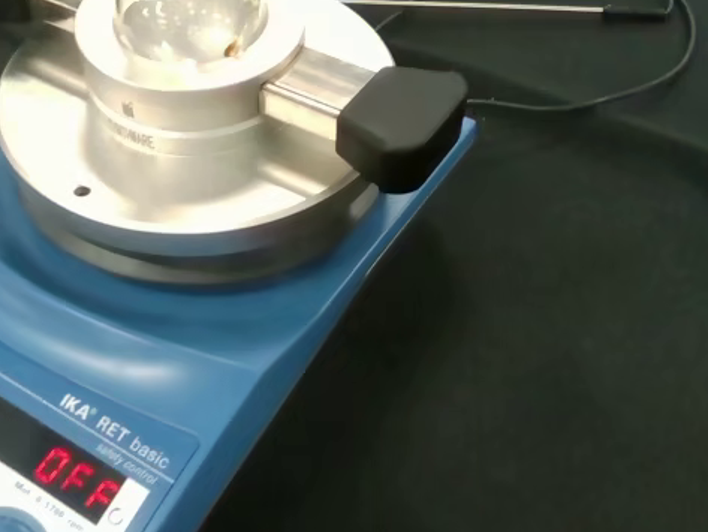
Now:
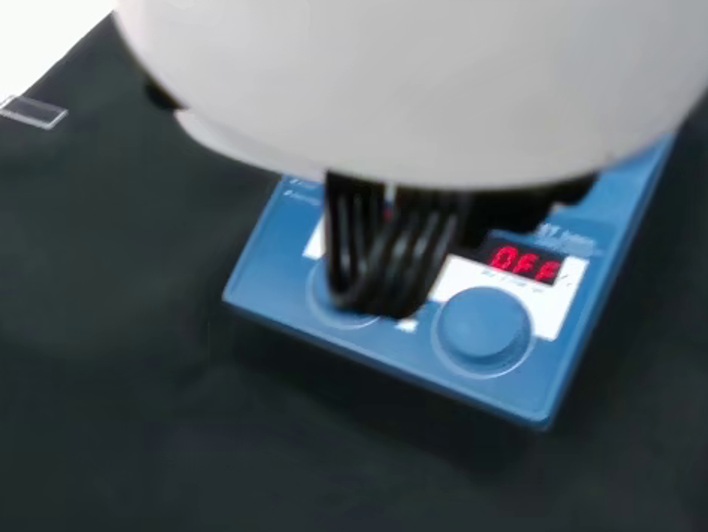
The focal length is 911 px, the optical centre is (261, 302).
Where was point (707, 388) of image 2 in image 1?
out of view
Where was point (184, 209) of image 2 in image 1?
out of view
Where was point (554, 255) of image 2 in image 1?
[114, 473]
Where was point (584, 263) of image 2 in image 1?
[146, 491]
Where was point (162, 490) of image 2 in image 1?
out of view
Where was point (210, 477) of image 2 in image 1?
out of view
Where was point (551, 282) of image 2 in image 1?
[98, 515]
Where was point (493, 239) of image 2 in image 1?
[46, 433]
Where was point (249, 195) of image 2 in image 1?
out of view
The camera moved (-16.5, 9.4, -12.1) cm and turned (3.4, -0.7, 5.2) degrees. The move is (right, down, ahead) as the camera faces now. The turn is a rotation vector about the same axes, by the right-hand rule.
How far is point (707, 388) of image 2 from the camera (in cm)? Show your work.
Same point in image 1: out of view, so can't triangulate
Depth by eye ≈ 40.6 cm
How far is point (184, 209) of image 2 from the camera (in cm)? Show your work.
Same point in image 1: out of view, so can't triangulate
Depth by eye ≈ 52.1 cm
